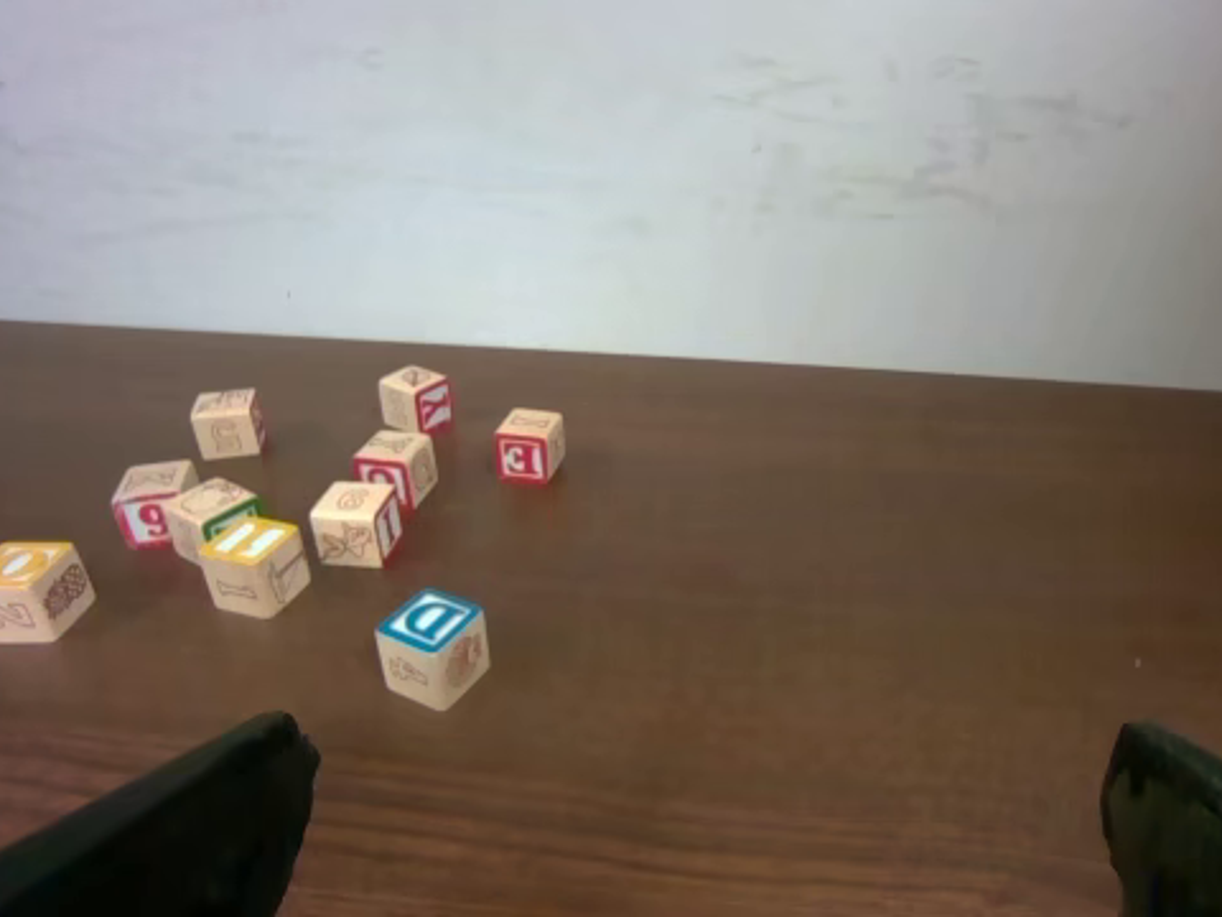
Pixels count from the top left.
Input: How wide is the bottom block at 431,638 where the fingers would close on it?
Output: 47 millimetres
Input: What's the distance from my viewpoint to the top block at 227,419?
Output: 467 millimetres
